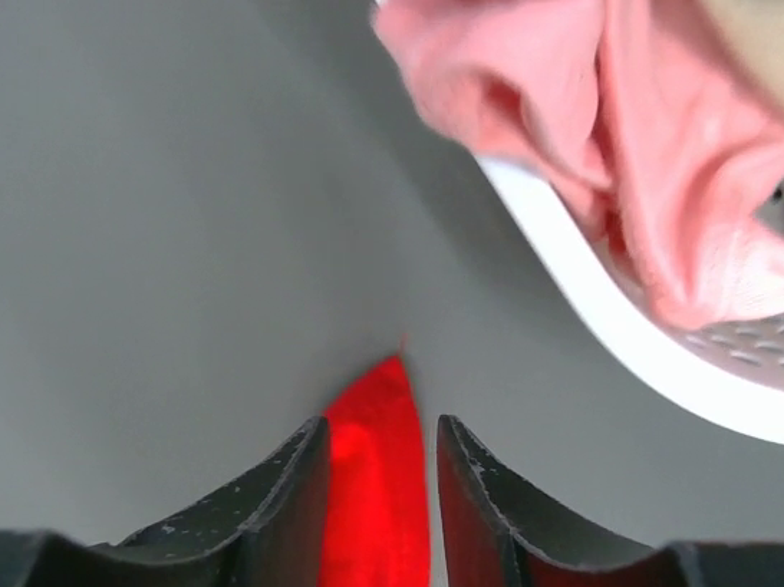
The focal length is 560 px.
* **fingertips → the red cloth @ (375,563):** 9.8 cm
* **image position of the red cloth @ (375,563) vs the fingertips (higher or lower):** lower
